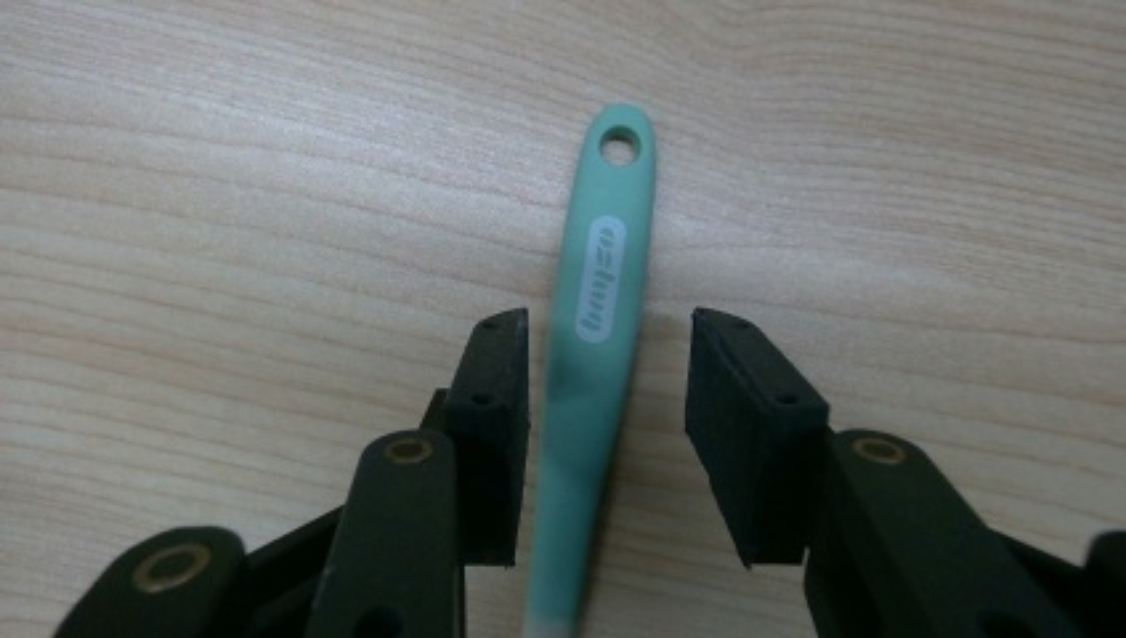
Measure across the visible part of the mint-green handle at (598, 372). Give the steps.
True size ≈ 1.6 cm
Edge pixels: (548, 366), (627, 376)
Size in the image = √((627 - 548)² + (376 - 366)²) = 80 px
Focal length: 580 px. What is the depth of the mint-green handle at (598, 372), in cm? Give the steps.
Depth = focal length × true size / size in the image = 580 × 1.6 / 80 = 11.6 cm
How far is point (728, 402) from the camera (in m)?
0.081
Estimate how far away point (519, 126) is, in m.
0.121
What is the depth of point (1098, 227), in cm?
12.0
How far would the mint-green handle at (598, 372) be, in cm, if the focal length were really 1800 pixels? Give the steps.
Depth = focal length × true size / size in the image = 1800 × 1.6 / 80 = 36.0 cm
